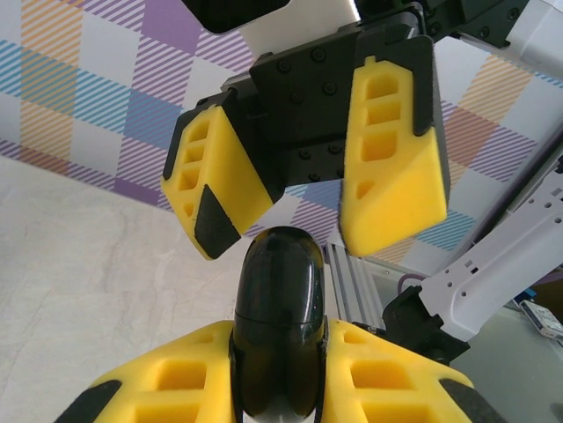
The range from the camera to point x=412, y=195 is 10 cm.
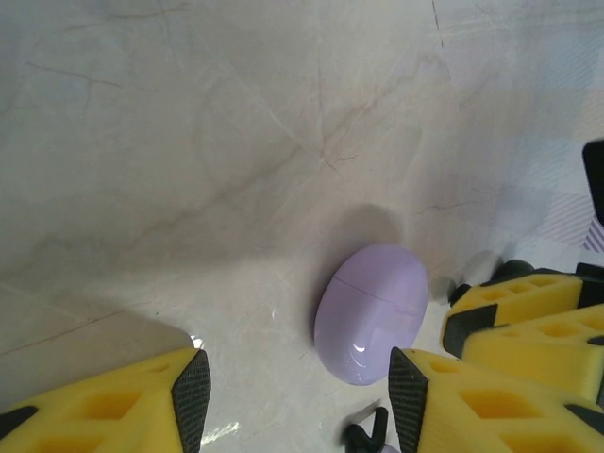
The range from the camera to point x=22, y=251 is 6 cm.
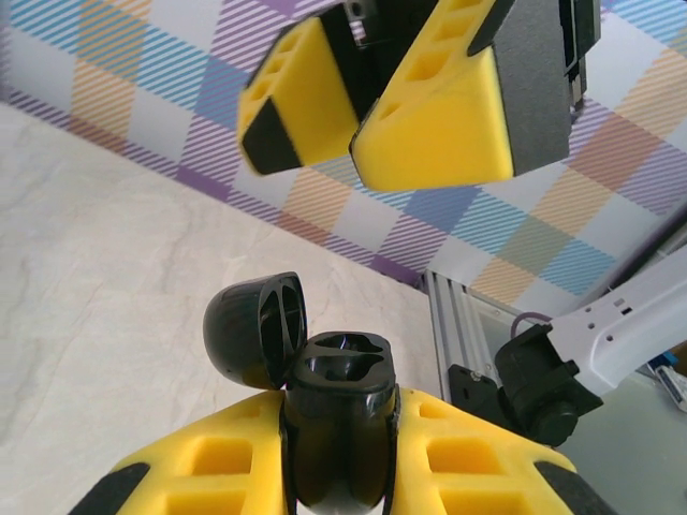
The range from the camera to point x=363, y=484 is 7 cm.
